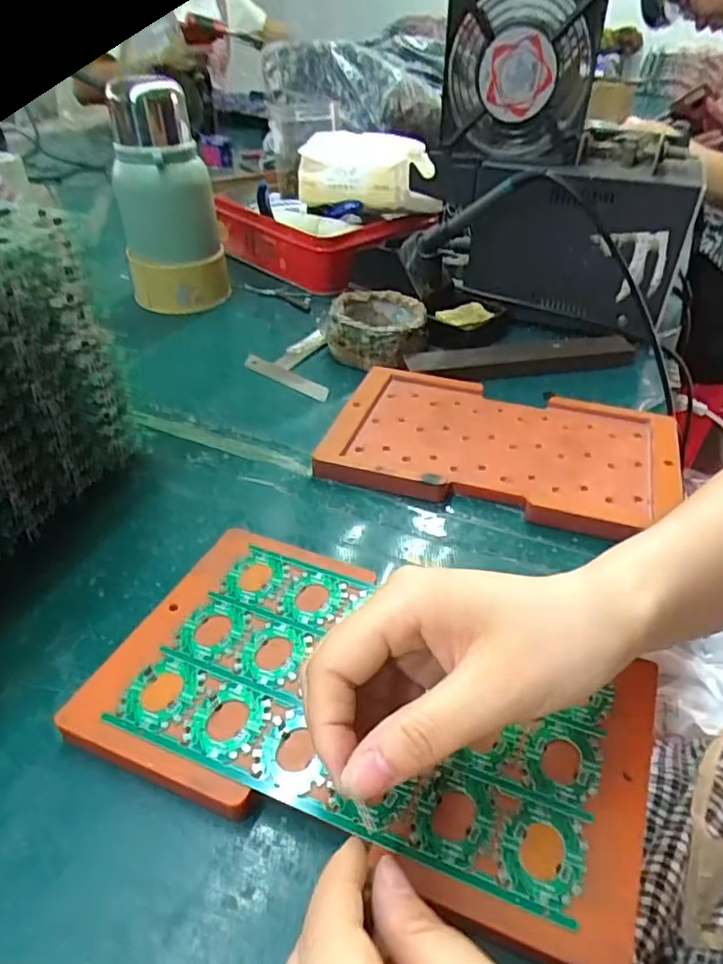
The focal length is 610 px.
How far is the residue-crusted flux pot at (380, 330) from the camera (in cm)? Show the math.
Opposite edges: (321, 330), (427, 330)
Physical span ~ 9.6 cm
Apparent span = 427 - 321 = 106 px
Distance = focal length * physical span / apparent span = 610 * 9.6 / 106 = 55.2 cm
